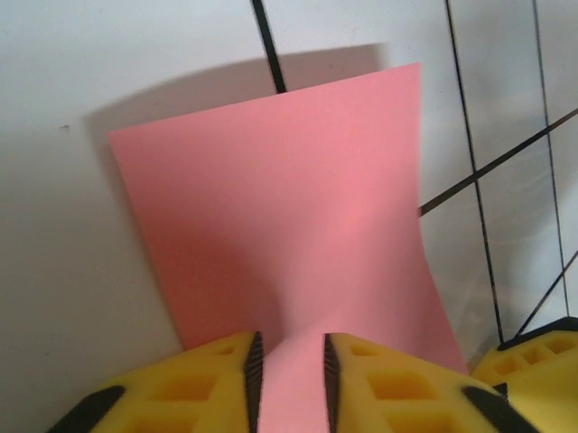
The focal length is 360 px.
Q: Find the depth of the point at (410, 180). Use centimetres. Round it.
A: 14 cm
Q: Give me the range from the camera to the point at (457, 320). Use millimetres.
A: 161 mm
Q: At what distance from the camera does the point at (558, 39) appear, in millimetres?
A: 231 mm
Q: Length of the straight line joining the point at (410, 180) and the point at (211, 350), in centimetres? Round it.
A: 10 cm
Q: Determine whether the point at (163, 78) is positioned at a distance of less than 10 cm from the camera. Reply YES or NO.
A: YES
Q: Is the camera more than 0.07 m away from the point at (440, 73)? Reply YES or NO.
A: YES
